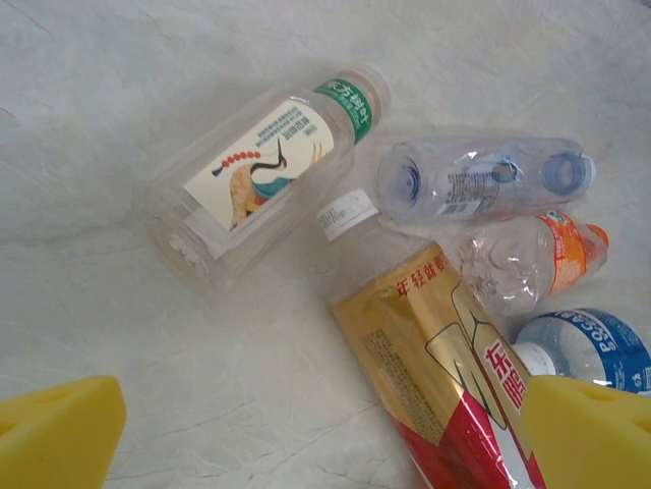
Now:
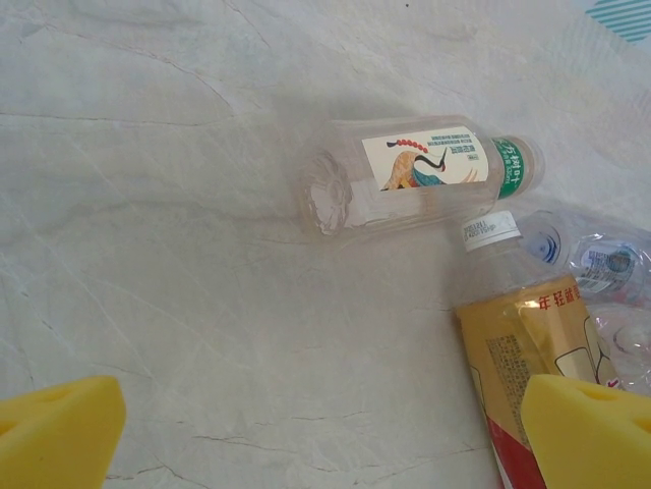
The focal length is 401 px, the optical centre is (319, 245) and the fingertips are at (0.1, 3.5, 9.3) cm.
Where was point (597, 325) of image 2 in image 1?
[473, 248]
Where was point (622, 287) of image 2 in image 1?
[495, 201]
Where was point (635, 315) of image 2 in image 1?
[508, 227]
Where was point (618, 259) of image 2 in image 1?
[481, 175]
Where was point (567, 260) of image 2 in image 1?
[427, 191]
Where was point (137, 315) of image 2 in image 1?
out of view
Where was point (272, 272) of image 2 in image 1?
[106, 288]
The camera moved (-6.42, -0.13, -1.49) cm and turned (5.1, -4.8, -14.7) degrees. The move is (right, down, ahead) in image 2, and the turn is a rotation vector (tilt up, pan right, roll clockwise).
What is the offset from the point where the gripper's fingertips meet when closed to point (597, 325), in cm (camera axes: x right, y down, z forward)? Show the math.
In image 1: (473, 248)
Lens distortion: small
Corrected for the turn = (473, 248) rotated by (-5.1, 4.8, 14.7) degrees = (503, 330)
Disparity in x = 503 − 597 = -94 px
Pixels from centre = 503 − 319 = 184 px
Depth = (focal length × move right − pixels from centre × move ahead) ÷ disparity = (401 × (-6.42) − 184 × (-1.49)) ÷ (-94) = (-2574.42 − (-274.16)) ÷ (-94) = -2300.26 ÷ (-94) = 24.5 cm
Right of the camera ≈ 17.2 cm
Down from the camera ≈ 4.9 cm
Offset = (right, down, depth) − fingertips = (17.2, 4.9, 24.5) − (0.1, 3.5, 9.3) = (17.1, 1.4, 15.2) cm
Between the fingers? no
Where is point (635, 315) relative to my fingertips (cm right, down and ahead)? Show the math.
In image 1: (508, 227)
Lens distortion: small
Corrected for the turn = (508, 227) rotated by (-5.1, 4.8, 14.7) degrees = (545, 318)
Disparity in x = 545 − 635 = -90 px
Pixels from centre = 545 − 319 = 226 px
Depth = (focal length × move right − pixels from centre × move ahead) ÷ disparity = (401 × (-6.42) − 226 × (-1.49)) ÷ (-90) = (-2574.42 − (-336.74)) ÷ (-90) = -2237.68 ÷ (-90) = 24.9 cm
Right of the camera ≈ 19.9 cm
Down from the camera ≈ 4.4 cm
Offset = (right, down, depth) − fingertips = (19.9, 4.4, 24.9) − (0.1, 3.5, 9.3) = (19.8, 0.9, 15.6) cm
Between the fingers? no
